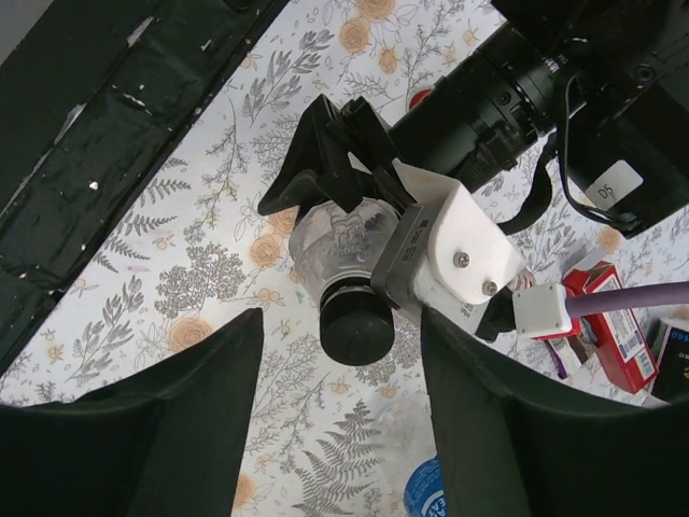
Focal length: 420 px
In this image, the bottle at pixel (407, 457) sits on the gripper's right.
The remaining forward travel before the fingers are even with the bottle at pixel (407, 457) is 6.4 cm.
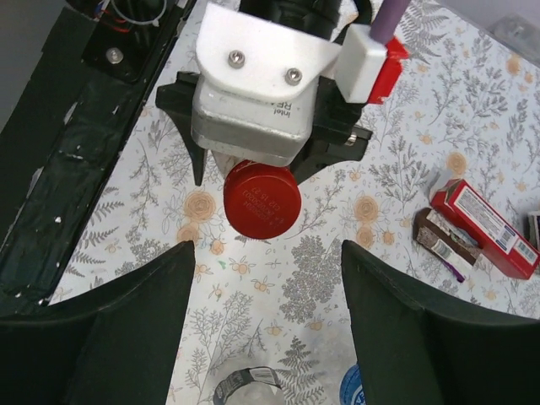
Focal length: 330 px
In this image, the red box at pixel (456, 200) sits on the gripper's right.
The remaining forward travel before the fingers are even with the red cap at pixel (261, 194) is 2.7 cm.
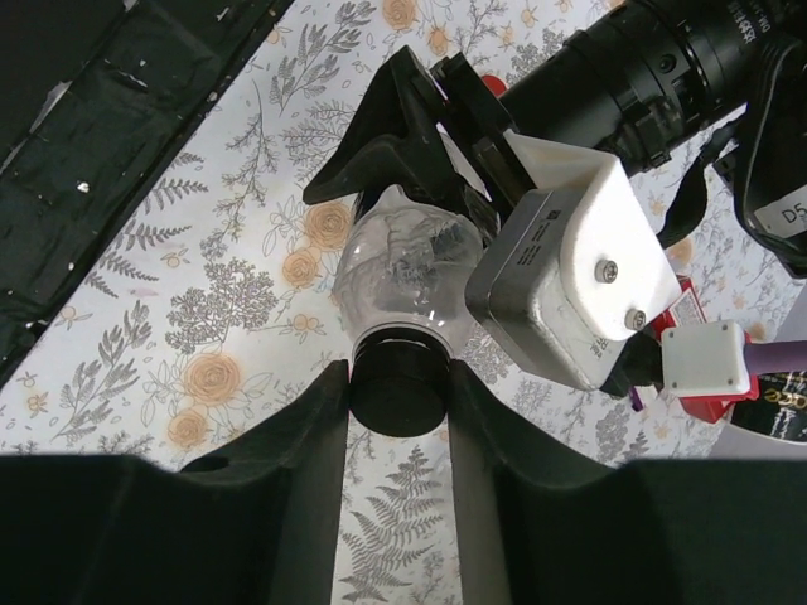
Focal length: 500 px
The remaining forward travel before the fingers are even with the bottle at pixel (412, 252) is 3.9 cm.
